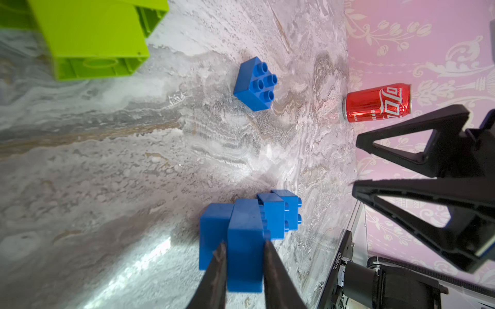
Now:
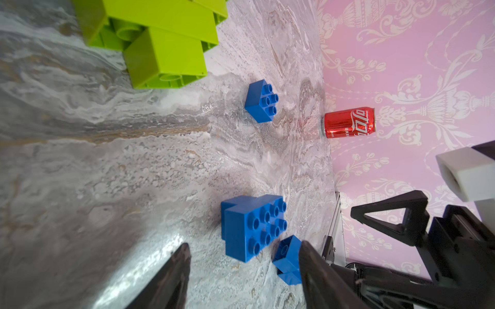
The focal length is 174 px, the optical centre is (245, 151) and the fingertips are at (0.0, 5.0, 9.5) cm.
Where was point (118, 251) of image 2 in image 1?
[49, 283]
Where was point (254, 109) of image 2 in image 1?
[244, 96]
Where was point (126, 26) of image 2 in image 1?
out of view
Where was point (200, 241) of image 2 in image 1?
[172, 257]
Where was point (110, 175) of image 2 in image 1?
[28, 195]
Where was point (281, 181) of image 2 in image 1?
[285, 177]
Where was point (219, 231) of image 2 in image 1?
[198, 242]
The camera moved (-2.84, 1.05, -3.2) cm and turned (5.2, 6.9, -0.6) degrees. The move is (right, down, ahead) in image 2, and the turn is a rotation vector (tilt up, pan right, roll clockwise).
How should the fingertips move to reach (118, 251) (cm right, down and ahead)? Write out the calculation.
In image 1: (49, 283)
Lens distortion: small
Without the rotation = (49, 283) rotated by (-5.2, -6.9, 0.6) degrees = (-30, 334)
Shift in x = -30 - 118 = -148 px
Pixels from centre = -30 - 245 = -275 px
Depth = (focal length * move right - pixels from centre * move ahead) / shift = (174 * (-2.84) - (-275) * (-3.2)) / (-148) = (-494.16 - 880) / (-148) = -1374.16 / (-148) = 9.3 cm
Right of the camera: about -6.8 cm
Down from the camera: about 5.0 cm
Offset = (right, down, depth) - fingertips = (-6.8, 5.0, 9.3) - (0.0, 5.0, 9.5) = (-6.8, 0.0, -0.2) cm
Would the fingertips close on that exact spot? no
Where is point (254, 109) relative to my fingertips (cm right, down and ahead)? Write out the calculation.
In image 1: (244, 96)
Lens distortion: small
Without the rotation = (244, 96) rotated by (-5.2, -6.9, 0.6) degrees = (224, 112)
Shift in x = 224 - 254 = -30 px
Pixels from centre = 224 - 245 = -21 px
Depth = (focal length * move right - pixels from centre * move ahead) / shift = (174 * (-2.84) - (-21) * (-3.2)) / (-30) = (-494.16 - 67.2) / (-30) = -561.36 / (-30) = 18.7 cm
Right of the camera: about 0.9 cm
Down from the camera: about -4.2 cm
Offset = (right, down, depth) - fingertips = (0.9, -4.2, 18.7) - (0.0, 5.0, 9.5) = (0.9, -9.2, 9.2) cm
Would the fingertips close on that exact spot? no
